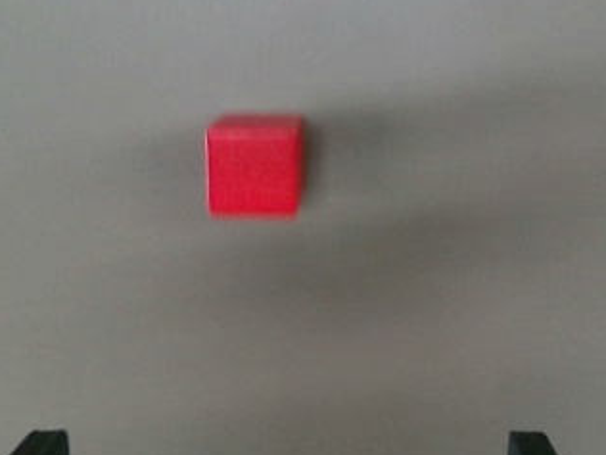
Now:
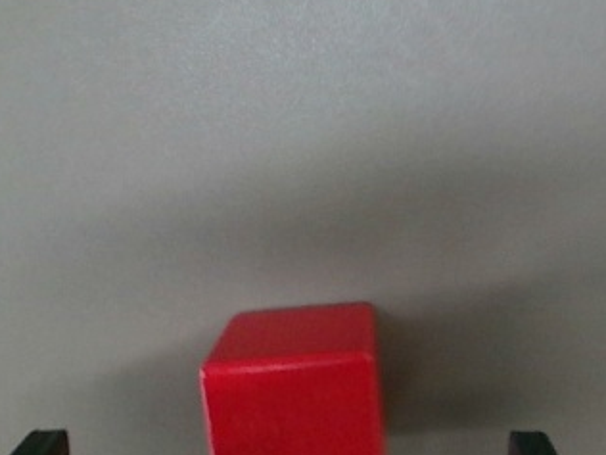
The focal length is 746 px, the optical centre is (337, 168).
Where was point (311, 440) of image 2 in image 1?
[260, 176]
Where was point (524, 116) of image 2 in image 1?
[401, 17]
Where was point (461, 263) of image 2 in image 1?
[356, 99]
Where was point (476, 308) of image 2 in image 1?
[363, 126]
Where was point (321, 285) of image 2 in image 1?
[275, 103]
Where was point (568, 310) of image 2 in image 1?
[415, 132]
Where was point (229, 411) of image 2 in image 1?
[218, 156]
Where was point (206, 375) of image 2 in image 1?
[208, 136]
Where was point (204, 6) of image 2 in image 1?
out of view
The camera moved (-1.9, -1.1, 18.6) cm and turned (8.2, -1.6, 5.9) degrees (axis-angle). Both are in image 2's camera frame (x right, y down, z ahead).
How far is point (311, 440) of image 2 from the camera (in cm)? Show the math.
Same point in image 1: (260, 176)
Lens distortion: small
Corrected for the turn = (260, 176) rotated by (-8.2, 1.6, -5.9) degrees = (287, 290)
Disparity in y = 290 − 440 = -150 px
Pixels from centre = 290 − 168 = 122 px
Depth = (focal length × move down − pixels from centre × move ahead) ÷ disparity = (746 × (-1.1) − 122 × 18.6) ÷ (-150) = (-820.6 − 2269.2) ÷ (-150) = -3089.8 ÷ (-150) = 20.6 cm
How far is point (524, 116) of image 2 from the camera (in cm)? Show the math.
Same point in image 1: (401, 17)
Lens distortion: small
Corrected for the turn = (401, 17) rotated by (-8.2, 1.6, -5.9) degrees = (410, 119)
Disparity in x = 410 − 524 = -114 px
Pixels from centre = 410 − 337 = 73 px
Depth = (focal length × move right − pixels from centre × move ahead) ÷ disparity = (746 × (-1.9) − 73 × 18.6) ÷ (-114) = (-1417.4 − 1357.8) ÷ (-114) = -2775.2 ÷ (-114) = 24.3 cm
